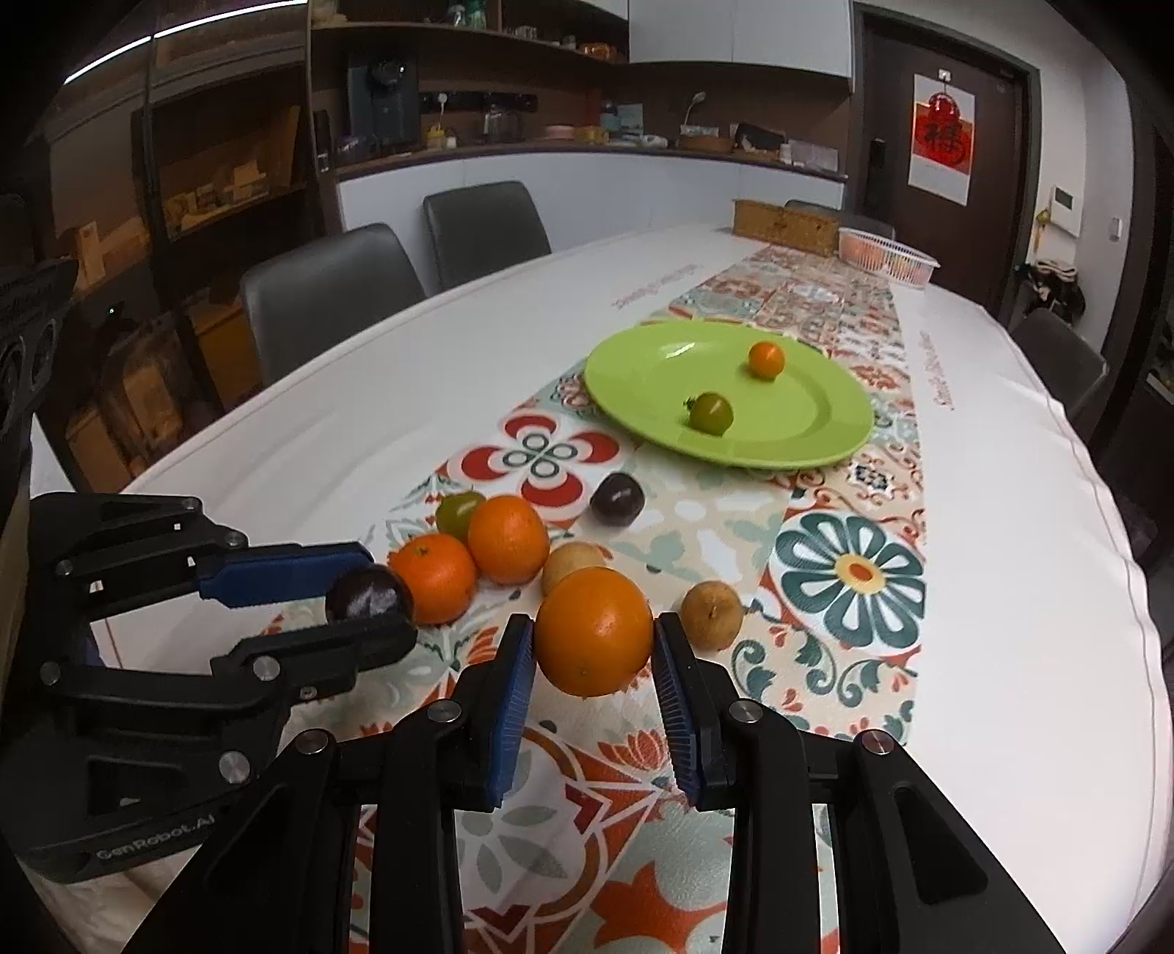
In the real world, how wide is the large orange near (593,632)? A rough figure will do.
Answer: 3 centimetres
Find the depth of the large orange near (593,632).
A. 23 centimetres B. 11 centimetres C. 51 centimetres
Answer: B
